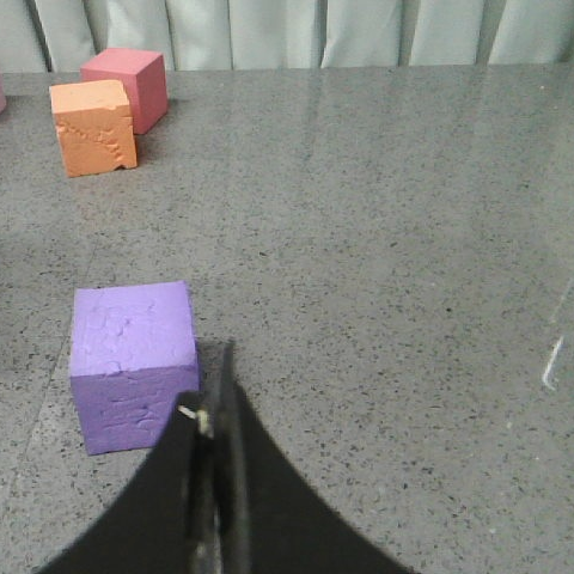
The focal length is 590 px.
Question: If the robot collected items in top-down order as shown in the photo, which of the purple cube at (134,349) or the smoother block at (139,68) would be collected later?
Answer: the purple cube

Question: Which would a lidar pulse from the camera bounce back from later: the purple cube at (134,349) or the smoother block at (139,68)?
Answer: the smoother block

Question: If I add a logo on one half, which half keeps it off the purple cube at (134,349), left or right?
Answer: right

